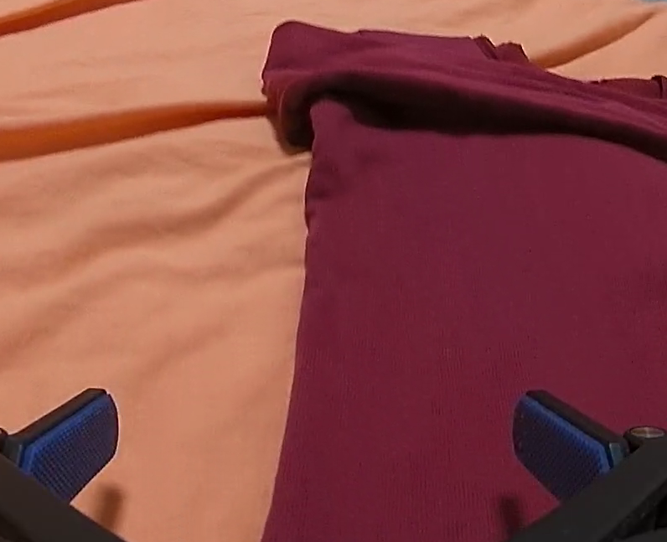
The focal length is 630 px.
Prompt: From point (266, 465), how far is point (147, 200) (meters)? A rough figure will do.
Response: 0.15 meters

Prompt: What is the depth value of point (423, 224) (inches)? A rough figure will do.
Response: 10 inches

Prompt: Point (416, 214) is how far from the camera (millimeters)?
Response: 270 millimeters

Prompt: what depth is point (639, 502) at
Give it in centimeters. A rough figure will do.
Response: 8 centimeters

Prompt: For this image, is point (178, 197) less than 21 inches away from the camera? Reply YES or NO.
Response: YES

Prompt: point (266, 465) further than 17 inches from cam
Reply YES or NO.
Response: NO

